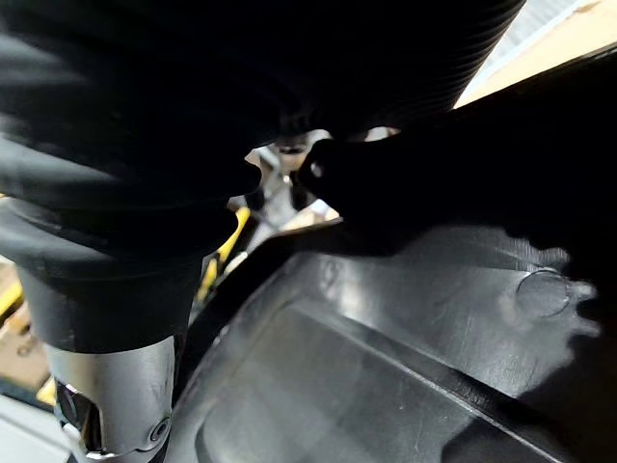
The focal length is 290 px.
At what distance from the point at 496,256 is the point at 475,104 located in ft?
0.13

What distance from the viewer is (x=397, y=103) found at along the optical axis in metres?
0.07

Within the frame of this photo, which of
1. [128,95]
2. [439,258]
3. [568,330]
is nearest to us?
[128,95]

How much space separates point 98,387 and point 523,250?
109 mm

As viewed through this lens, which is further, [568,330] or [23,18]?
[568,330]

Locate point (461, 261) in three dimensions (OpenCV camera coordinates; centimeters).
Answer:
(4.5, 0.5, 8.2)

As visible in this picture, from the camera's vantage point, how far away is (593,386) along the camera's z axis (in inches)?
2.26

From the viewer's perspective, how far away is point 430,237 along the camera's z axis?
88 mm

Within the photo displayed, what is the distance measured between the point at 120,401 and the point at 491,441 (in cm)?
8.6

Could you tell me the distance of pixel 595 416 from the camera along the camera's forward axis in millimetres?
56

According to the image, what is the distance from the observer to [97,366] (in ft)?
0.22

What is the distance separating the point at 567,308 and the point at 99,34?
0.10m

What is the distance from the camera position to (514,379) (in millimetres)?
66

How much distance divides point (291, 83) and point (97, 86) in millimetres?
30

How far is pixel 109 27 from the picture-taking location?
0.03 meters

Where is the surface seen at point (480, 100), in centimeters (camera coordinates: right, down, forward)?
(4.7, -3.7, 7.7)

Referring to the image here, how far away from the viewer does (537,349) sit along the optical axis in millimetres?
66

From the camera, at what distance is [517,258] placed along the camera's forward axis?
0.07 meters

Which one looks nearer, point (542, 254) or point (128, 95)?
point (128, 95)

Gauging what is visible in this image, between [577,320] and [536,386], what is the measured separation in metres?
0.02

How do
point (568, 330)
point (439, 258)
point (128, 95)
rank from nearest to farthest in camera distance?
point (128, 95)
point (568, 330)
point (439, 258)

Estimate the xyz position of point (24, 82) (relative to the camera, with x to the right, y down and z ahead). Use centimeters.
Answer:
(-3.2, -1.9, 3.3)

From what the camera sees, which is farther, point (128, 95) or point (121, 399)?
point (121, 399)
